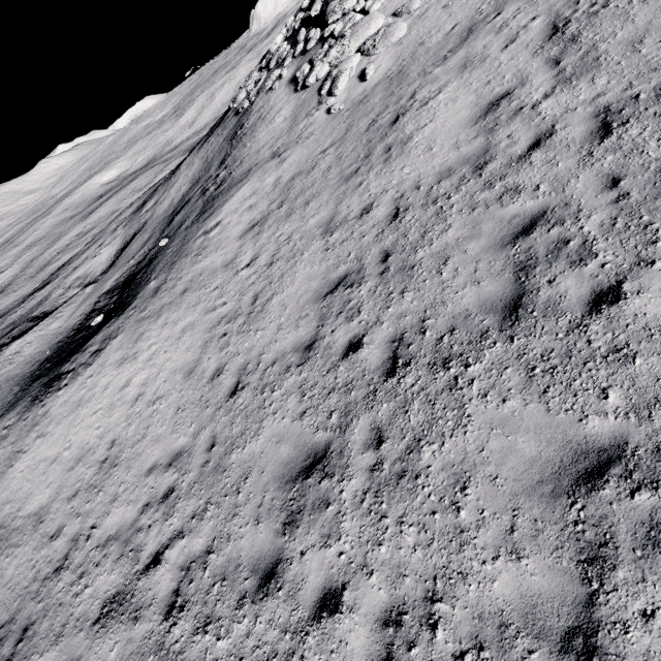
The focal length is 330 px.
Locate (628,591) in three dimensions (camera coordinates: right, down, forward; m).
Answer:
(3.00, 2.63, 3.33)

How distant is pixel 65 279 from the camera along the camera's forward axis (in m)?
29.3

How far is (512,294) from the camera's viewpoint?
5535 millimetres

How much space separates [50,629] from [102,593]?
4.91 feet

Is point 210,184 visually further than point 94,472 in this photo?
Yes

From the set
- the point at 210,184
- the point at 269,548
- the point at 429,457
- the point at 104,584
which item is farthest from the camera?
the point at 210,184

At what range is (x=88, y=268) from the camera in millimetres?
27531

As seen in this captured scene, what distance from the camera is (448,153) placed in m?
8.20

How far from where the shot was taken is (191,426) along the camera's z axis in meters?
8.29

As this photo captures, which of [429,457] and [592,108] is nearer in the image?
[429,457]

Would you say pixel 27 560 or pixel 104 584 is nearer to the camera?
pixel 104 584

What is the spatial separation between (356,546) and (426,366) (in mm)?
2989

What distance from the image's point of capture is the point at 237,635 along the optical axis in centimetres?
511

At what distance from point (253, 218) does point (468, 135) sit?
303 inches

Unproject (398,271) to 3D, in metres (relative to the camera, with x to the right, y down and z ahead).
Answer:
(1.48, -1.30, 7.21)

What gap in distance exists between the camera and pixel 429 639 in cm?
393

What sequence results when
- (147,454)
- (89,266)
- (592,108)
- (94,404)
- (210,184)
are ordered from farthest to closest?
1. (89,266)
2. (210,184)
3. (94,404)
4. (147,454)
5. (592,108)

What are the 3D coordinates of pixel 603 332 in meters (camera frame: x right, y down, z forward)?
(3.76, 0.02, 4.55)

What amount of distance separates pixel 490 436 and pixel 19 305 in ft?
165

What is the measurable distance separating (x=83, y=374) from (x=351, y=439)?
1199 cm

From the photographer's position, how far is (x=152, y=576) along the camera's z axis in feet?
21.4

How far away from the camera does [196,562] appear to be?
6.16 meters

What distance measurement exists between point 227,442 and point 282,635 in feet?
11.7
